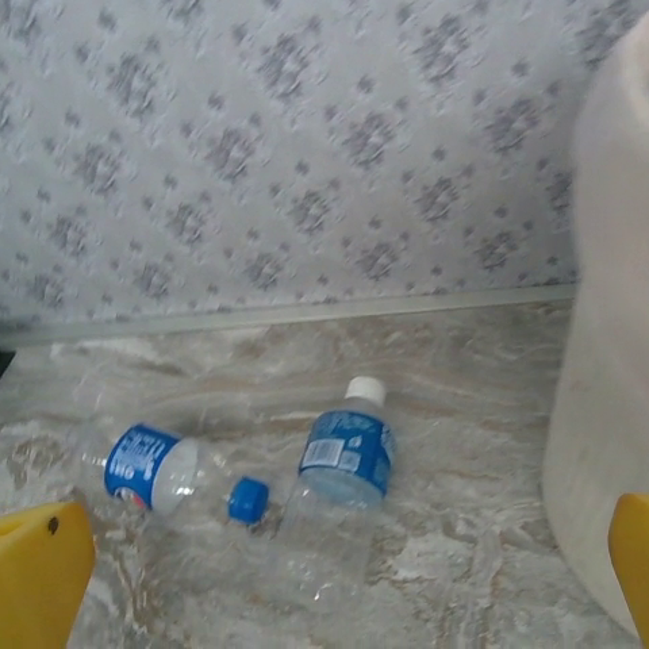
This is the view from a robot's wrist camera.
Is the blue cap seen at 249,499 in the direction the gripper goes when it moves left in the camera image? yes
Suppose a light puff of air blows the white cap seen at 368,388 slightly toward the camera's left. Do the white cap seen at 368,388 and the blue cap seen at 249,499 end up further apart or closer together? closer together
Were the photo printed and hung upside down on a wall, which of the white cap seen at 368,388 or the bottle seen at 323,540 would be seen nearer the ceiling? the bottle
